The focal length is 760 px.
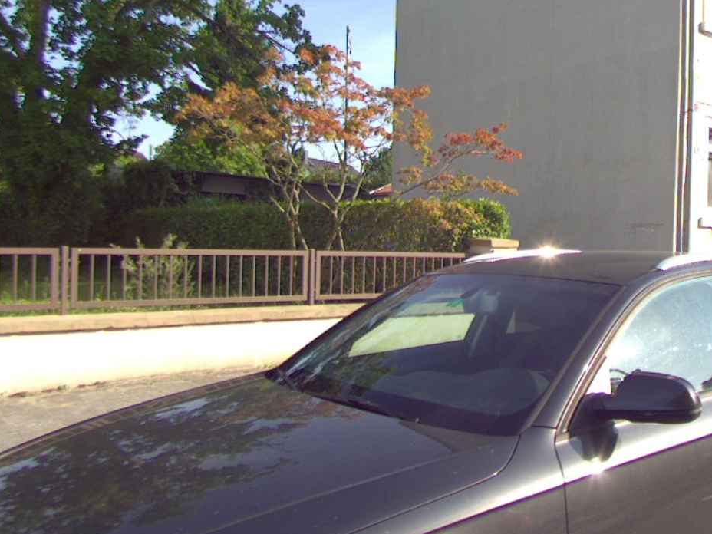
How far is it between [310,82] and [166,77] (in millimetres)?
13558

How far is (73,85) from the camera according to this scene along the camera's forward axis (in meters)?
18.1

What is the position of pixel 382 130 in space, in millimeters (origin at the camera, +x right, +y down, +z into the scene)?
(322, -1522, 8782)

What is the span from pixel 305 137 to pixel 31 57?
464 inches

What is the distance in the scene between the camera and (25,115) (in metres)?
17.2

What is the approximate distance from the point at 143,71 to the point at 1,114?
3.33m

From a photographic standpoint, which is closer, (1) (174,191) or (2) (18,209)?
(2) (18,209)

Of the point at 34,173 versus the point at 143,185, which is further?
the point at 143,185

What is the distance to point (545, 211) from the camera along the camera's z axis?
13.5 meters

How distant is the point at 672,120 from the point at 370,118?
4.76 meters

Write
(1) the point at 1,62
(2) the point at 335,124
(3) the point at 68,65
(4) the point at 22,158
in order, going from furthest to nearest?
(3) the point at 68,65
(4) the point at 22,158
(1) the point at 1,62
(2) the point at 335,124

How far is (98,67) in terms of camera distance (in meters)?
17.4

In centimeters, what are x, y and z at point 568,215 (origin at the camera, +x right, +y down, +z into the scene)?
(377, -86, 1305)

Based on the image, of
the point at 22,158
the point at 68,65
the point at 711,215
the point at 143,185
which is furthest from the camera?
the point at 143,185

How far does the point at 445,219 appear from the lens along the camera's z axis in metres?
9.67

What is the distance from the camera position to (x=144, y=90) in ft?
72.4

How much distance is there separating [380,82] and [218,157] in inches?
852

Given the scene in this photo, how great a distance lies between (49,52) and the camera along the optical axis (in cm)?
1796

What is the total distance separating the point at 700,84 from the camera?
1135 cm

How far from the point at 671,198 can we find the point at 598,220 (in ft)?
4.90

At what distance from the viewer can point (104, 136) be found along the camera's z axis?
1928cm

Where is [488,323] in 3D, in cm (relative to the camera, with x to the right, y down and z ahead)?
(67, 27, 379)

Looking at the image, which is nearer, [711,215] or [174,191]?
[711,215]
